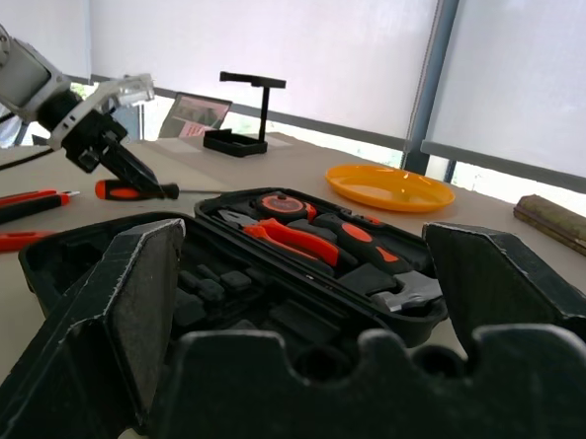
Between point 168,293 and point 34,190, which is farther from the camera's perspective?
point 34,190

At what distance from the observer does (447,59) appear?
0.907 m

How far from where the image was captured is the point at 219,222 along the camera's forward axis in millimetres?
357

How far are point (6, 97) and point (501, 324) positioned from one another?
41.5 cm

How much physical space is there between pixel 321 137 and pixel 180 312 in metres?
0.915

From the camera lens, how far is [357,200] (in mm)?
549

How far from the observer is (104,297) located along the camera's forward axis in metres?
0.059

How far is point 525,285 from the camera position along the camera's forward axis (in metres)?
0.065

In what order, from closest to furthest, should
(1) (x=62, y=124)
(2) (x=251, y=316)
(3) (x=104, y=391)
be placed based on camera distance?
(3) (x=104, y=391), (2) (x=251, y=316), (1) (x=62, y=124)

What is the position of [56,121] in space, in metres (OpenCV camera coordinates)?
(-0.225, -0.093, 0.360)

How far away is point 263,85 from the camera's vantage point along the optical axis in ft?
2.458

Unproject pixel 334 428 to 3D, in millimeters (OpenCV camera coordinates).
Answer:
(4, 22, 40)

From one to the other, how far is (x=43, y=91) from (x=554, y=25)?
87.9 centimetres

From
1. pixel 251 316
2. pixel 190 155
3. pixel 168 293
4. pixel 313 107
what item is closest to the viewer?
pixel 168 293

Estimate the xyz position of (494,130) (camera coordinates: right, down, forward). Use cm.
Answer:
(44.0, -19.5, 86.1)

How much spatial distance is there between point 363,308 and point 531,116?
75.5 centimetres

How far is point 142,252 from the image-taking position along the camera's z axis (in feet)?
0.235

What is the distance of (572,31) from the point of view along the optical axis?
0.745m

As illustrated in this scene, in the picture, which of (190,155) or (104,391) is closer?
(104,391)

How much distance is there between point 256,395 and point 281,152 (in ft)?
2.507

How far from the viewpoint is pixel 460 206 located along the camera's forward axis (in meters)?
0.606

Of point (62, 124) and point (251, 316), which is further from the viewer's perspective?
point (62, 124)

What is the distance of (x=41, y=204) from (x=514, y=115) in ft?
2.862
